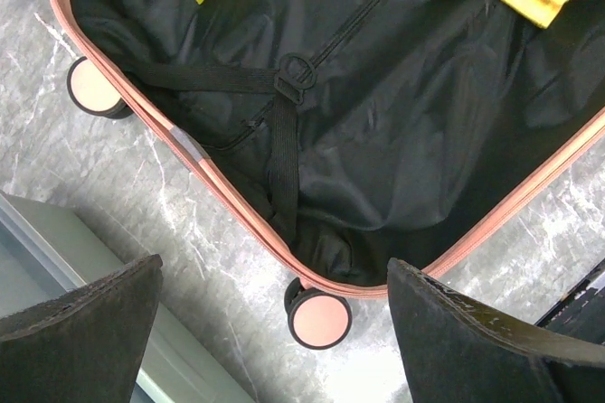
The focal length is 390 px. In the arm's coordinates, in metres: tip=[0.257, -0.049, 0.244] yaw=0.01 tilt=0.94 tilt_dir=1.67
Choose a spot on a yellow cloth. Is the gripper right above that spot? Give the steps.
Yellow cloth: pixel (543, 18)
Where the gripper would land: (305, 251)
Error right in the image ~ 0.198 m
Error up in the image ~ 0.198 m
Image right, in the arm's axes = (cos(yaw), sin(yaw)) = (cos(0.01), sin(0.01)) = (1.000, 0.010)
Image up, in the arm's axes = (-sin(yaw), cos(yaw)) = (-0.010, 1.000)
Move = error right * image right + error up * image up = 0.198 * (1.000, 0.010) + 0.198 * (-0.010, 1.000) = (0.196, 0.200) m
Target = tip + move = (0.257, -0.049) + (0.196, 0.200) = (0.453, 0.151) m
Length of the move = sqrt(0.196**2 + 0.200**2) = 0.280 m
Lined up (within 0.02 m)? 0.280 >= 0.02, so no
